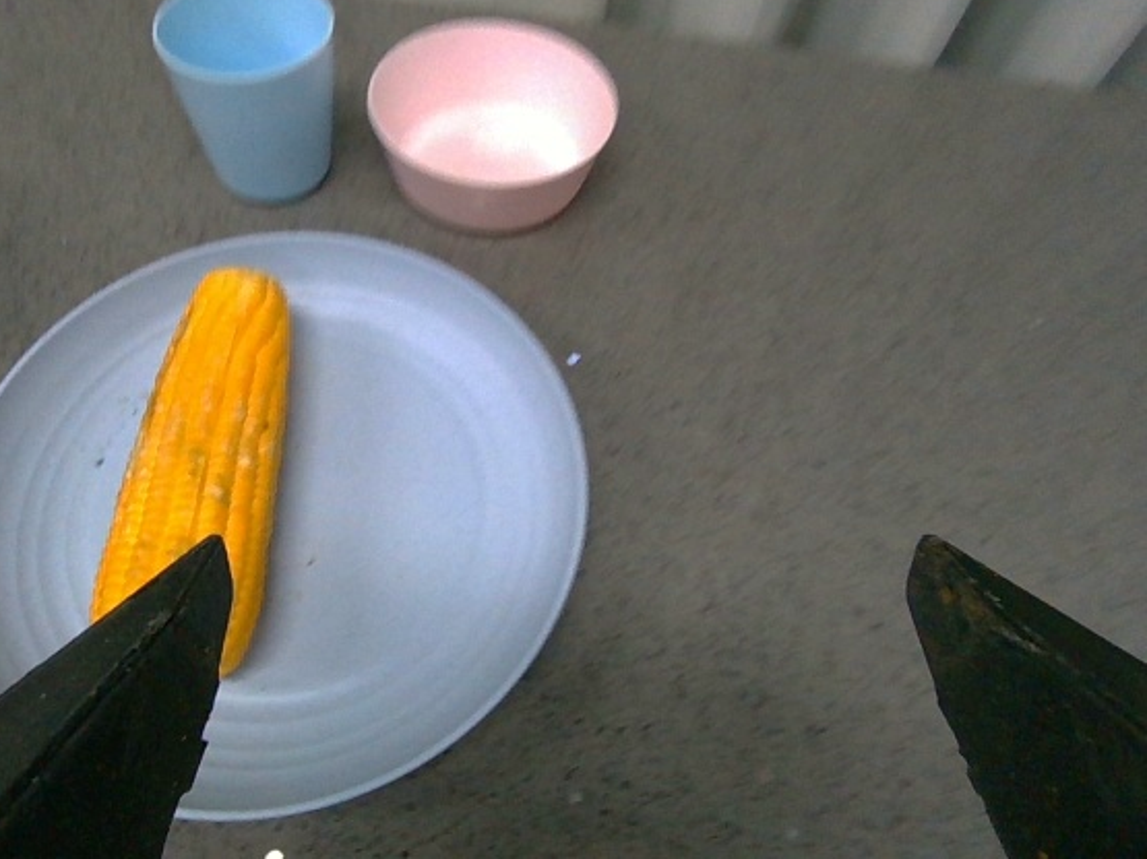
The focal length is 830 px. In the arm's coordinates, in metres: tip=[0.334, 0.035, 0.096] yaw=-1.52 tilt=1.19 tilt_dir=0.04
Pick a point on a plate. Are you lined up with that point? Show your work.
Plate: pixel (432, 478)
Spot straight below the gripper: (493, 837)
Error right in the picture ≈ -0.024 m
Error up in the picture ≈ 0.123 m
Picture right, in the arm's axes = (cos(yaw), sin(yaw)) = (cos(-1.52), sin(-1.52)) = (0.051, -0.999)
Picture up, in the arm's axes = (-sin(yaw), cos(yaw)) = (0.999, 0.051)
Move = error right · picture right + error up · picture up = -0.024 · (0.051, -0.999) + 0.123 · (0.999, 0.051) = (0.122, 0.030) m
New position = tip + move = (0.334, 0.035) + (0.122, 0.030) = (0.456, 0.065) m
Distance to move = √(0.122² + 0.030²) = 0.126 m
Lined up (within 0.02 m)? 0.126 ≥ 0.02, so no
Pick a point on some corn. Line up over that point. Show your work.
Corn: pixel (203, 467)
Spot straight below the gripper: (493, 837)
Error right in the picture ≈ -0.097 m
Error up in the picture ≈ 0.098 m
Picture right, in the arm's axes = (cos(yaw), sin(yaw)) = (cos(-1.52), sin(-1.52)) = (0.051, -0.999)
Picture up, in the arm's axes = (-sin(yaw), cos(yaw)) = (0.999, 0.051)
Move = error right · picture right + error up · picture up = -0.097 · (0.051, -0.999) + 0.098 · (0.999, 0.051) = (0.093, 0.102) m
New position = tip + move = (0.334, 0.035) + (0.093, 0.102) = (0.427, 0.137) m
Distance to move = √(0.093² + 0.102²) = 0.138 m
Lined up before moving (within 0.02 m)? 0.138 ≥ 0.02, so no
